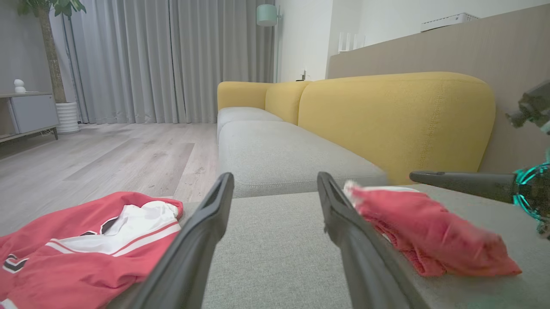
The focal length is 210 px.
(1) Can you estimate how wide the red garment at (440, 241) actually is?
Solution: Probably around 0.083 metres.
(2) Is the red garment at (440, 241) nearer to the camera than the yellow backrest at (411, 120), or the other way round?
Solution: Going with the red garment.
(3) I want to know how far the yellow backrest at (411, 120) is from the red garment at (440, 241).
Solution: That's roughly 0.575 metres.
